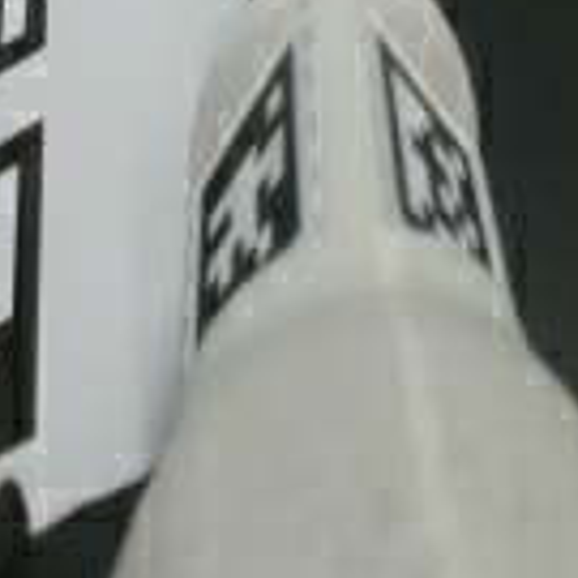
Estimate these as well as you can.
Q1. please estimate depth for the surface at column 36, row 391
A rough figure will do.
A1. about 5 inches

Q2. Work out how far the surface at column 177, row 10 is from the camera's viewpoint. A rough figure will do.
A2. about 6 inches

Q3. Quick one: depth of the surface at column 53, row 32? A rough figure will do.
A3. about 7 inches

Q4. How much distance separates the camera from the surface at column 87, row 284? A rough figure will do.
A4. about 6 inches

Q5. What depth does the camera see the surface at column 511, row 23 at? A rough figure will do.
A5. about 5 inches

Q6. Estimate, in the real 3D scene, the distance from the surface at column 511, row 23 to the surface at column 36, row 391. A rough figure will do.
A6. about 4 inches

